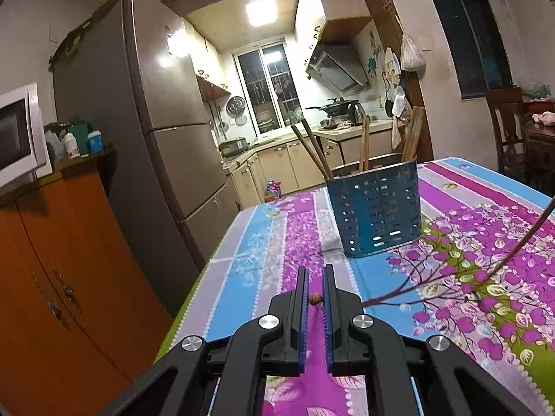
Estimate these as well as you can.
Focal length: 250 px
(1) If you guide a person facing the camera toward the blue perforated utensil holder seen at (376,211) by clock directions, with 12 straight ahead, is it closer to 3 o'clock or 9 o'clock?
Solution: 9 o'clock
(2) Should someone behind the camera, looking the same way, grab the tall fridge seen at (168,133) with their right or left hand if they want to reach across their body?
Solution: right
